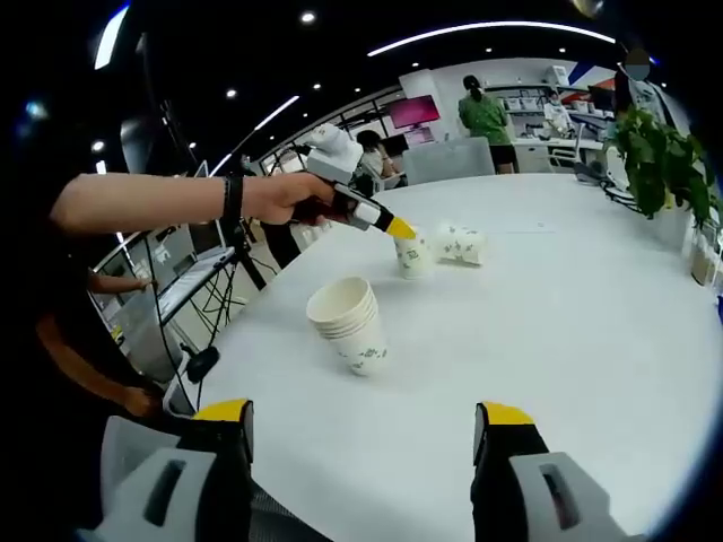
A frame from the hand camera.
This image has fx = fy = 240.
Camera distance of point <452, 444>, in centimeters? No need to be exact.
17

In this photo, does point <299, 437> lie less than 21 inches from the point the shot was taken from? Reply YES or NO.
YES

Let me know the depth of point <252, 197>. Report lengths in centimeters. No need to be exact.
25

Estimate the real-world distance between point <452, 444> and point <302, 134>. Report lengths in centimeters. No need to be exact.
620

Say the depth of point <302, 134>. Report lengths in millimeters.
4732

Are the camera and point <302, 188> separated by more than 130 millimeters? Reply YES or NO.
YES

